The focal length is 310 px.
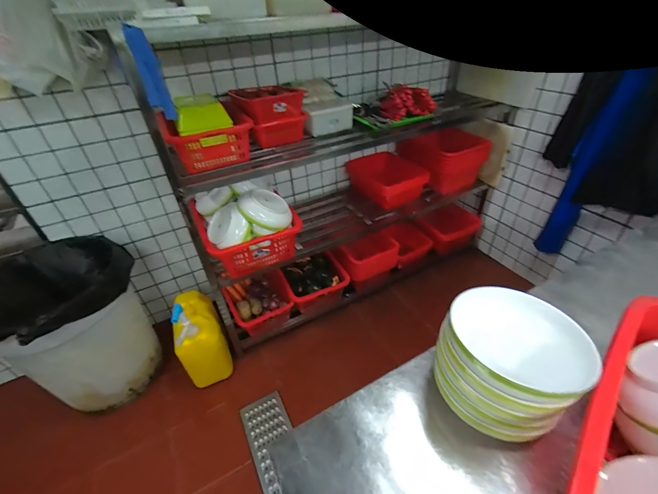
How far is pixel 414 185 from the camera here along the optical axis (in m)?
1.81

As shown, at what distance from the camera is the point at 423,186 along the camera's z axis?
182.6 cm

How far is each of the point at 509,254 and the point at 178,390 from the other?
216.0 cm

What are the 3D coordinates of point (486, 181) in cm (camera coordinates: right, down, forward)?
(99.1, -41.1, 195.6)

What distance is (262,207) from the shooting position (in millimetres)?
1337

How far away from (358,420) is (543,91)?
6.049ft

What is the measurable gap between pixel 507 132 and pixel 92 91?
6.511ft

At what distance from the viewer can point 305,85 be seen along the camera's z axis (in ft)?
4.81

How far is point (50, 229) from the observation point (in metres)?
1.32

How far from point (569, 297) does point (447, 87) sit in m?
1.54

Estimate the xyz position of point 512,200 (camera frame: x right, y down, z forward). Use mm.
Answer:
(1166, -295, 1978)

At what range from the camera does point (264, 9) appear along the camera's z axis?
104.1 centimetres

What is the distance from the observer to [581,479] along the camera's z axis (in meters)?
0.42

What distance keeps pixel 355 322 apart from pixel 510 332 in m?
1.40

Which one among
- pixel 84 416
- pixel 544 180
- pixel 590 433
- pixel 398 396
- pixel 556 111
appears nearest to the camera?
pixel 590 433

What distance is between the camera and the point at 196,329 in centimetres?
134.3

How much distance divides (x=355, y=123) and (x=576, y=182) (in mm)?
1181

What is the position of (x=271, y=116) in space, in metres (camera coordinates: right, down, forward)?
(-0.236, -0.531, 1.270)

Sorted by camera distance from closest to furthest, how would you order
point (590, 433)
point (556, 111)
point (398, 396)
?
point (590, 433)
point (398, 396)
point (556, 111)

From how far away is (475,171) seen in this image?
6.224 feet

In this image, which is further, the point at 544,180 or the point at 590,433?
the point at 544,180

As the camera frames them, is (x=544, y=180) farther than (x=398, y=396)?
Yes

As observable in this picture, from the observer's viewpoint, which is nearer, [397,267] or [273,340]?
[273,340]
